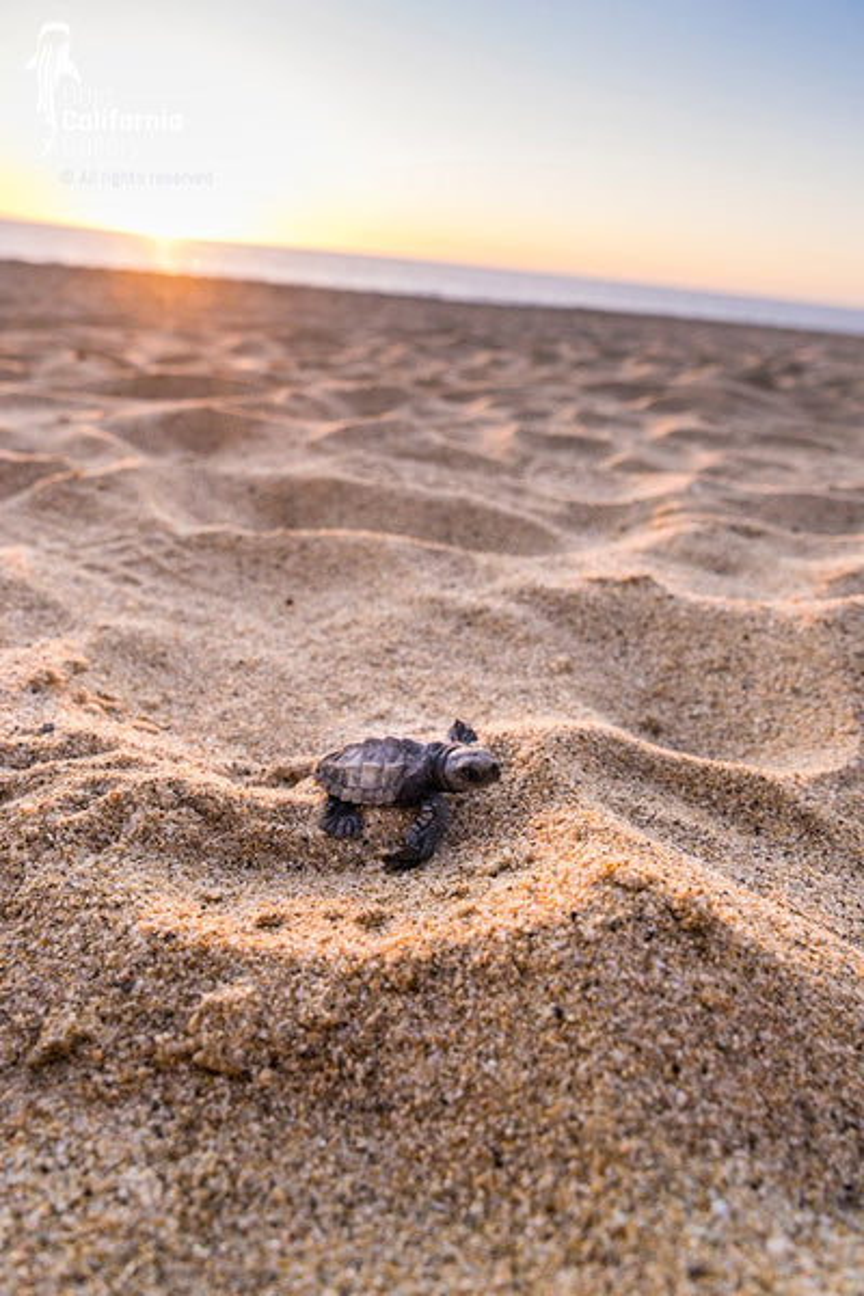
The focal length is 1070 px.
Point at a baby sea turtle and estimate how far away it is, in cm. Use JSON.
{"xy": [402, 787], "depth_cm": 36.9}
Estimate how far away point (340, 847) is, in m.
0.369
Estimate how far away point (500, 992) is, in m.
0.296
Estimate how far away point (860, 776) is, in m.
0.423
